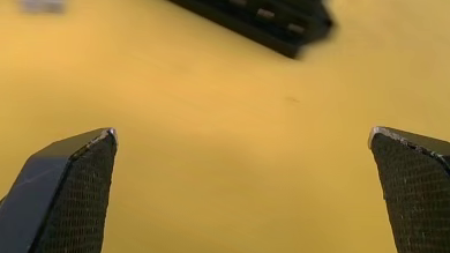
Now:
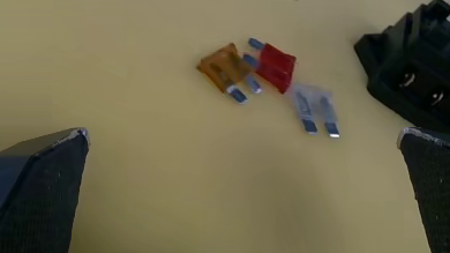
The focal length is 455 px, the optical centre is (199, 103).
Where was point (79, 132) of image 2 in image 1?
on the gripper
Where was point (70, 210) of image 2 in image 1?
on the gripper
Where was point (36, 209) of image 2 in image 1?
on the gripper
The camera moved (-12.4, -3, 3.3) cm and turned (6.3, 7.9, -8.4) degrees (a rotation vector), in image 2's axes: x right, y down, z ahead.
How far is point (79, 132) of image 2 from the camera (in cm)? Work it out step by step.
Same point in image 1: it moves with the camera, so can't triangulate
Depth by eye ≈ 9.9 cm
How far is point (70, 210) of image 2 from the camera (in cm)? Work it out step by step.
Same point in image 1: it moves with the camera, so can't triangulate
Depth by eye ≈ 8.9 cm
